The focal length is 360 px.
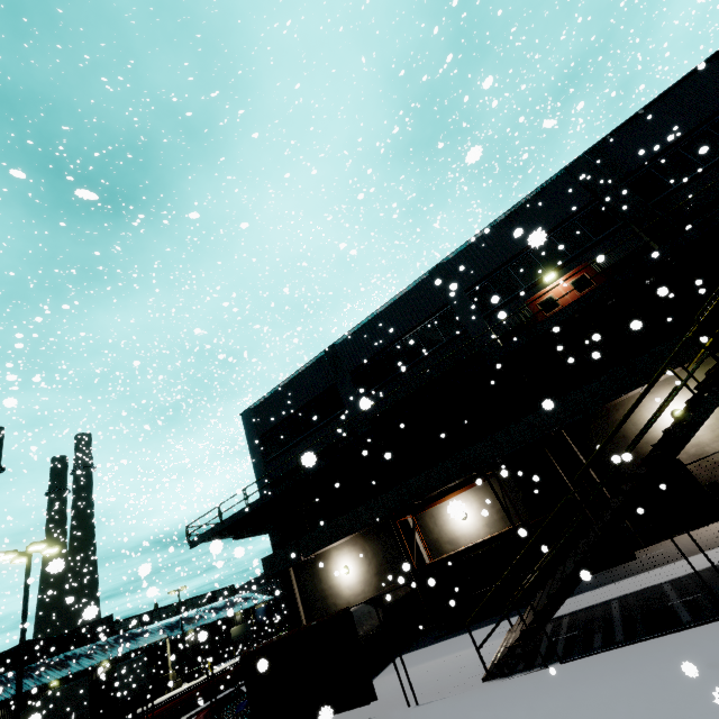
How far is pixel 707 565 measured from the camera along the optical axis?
8.62 metres

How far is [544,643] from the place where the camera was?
8406 mm

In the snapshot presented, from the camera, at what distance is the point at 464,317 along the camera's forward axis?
1830 cm

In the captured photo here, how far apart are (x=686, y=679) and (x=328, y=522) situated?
15233mm

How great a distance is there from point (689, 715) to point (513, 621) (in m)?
8.00

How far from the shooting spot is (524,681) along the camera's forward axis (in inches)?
263

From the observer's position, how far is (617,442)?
45.6 ft

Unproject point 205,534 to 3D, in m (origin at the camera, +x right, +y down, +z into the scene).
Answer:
(-8.61, 9.74, 20.05)

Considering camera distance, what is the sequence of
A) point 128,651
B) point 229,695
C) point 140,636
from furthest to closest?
point 140,636 > point 128,651 > point 229,695

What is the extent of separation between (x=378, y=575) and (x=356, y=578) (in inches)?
49.7

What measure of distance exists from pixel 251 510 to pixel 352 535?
212 inches

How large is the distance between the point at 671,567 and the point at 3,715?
195ft

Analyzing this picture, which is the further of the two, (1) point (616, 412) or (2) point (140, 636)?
(2) point (140, 636)

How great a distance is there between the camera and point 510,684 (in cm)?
677

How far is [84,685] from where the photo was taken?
30.4m

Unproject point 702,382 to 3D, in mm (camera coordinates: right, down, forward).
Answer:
(8264, 555, 8656)

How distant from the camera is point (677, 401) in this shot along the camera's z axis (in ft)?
43.4

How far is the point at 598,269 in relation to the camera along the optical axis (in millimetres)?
15758

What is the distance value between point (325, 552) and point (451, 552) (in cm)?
711

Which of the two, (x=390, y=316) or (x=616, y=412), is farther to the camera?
(x=390, y=316)

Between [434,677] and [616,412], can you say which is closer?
[434,677]

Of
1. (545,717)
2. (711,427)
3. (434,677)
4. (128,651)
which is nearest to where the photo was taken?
(545,717)

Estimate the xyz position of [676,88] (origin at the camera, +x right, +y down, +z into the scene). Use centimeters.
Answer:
(1403, -1199, 1589)
